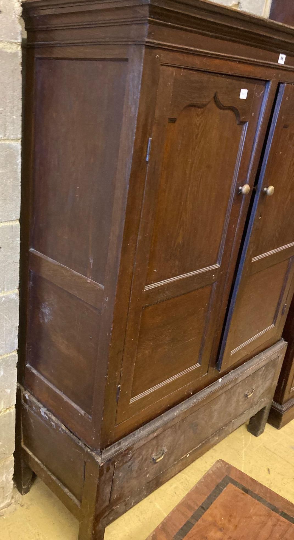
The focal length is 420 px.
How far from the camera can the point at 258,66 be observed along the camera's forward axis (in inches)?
45.6

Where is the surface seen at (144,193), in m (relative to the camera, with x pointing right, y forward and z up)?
(-0.01, 1.00, 0.18)

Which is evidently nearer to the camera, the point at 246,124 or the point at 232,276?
the point at 246,124

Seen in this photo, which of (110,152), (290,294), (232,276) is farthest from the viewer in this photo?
(290,294)

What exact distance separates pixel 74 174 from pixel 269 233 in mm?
762

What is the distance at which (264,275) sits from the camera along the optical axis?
63.1 inches

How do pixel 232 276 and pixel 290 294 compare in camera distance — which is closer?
pixel 232 276

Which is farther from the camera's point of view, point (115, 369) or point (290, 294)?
point (290, 294)

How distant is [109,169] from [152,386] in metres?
0.70

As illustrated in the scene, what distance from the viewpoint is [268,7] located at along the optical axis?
170 centimetres

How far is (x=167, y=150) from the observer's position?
1027 mm

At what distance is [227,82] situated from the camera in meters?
1.09

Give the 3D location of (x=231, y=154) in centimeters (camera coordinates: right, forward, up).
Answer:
(24, 121, 34)

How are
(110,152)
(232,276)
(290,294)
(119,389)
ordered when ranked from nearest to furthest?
(110,152)
(119,389)
(232,276)
(290,294)

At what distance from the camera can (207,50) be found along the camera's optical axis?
3.27 ft

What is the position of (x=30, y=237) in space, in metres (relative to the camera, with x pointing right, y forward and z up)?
(-0.37, 1.33, 0.10)

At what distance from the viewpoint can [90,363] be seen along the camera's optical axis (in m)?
1.21

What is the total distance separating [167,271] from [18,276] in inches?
19.8

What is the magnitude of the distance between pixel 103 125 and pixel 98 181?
14 cm

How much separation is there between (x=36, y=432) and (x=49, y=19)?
1295 mm

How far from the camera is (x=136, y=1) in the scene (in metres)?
0.85

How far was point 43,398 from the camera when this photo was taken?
1.42 metres

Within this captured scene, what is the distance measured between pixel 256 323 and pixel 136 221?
89cm
